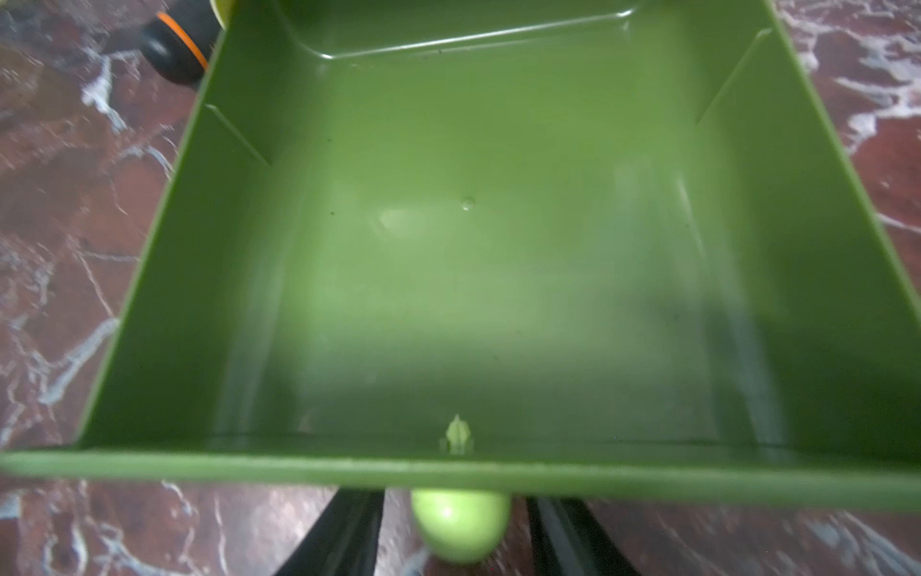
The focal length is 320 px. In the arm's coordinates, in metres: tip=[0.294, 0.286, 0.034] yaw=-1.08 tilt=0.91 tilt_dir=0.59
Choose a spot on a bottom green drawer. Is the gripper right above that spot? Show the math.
Bottom green drawer: pixel (498, 250)
Going straight down, the gripper lands at: (459, 465)
Gap right in the image ≈ 0.016 m
Gap up in the image ≈ 0.072 m
Image right, in the arm's axes = (cos(yaw), sin(yaw)) = (cos(-1.08), sin(-1.08)) = (0.471, -0.882)
Image up, in the arm's axes = (-sin(yaw), cos(yaw)) = (0.882, 0.471)
Move = gap right · image right + gap up · image up = 0.016 · (0.471, -0.882) + 0.072 · (0.882, 0.471) = (0.071, 0.020) m
New position = tip + move = (0.294, 0.286) + (0.071, 0.020) = (0.365, 0.306) m
Length of the move = √(0.071² + 0.020²) = 0.074 m
Lined up (within 0.02 m)? 0.074 ≥ 0.02, so no
